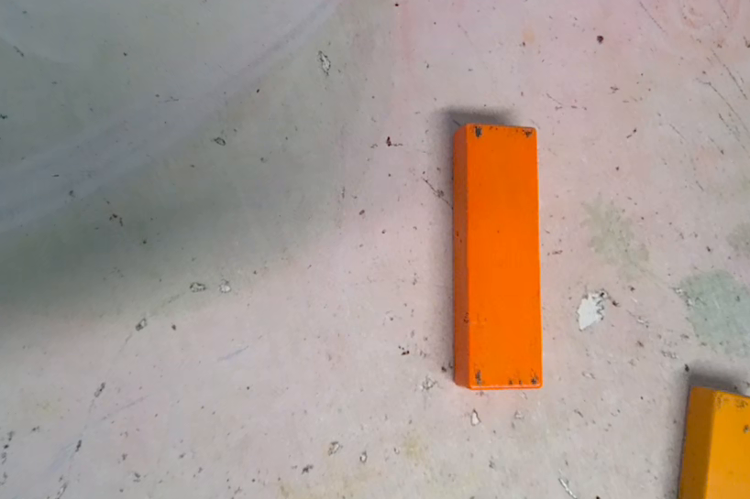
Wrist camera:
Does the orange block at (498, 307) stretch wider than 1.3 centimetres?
Yep
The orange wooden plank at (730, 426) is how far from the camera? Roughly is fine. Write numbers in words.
Twenty-three centimetres
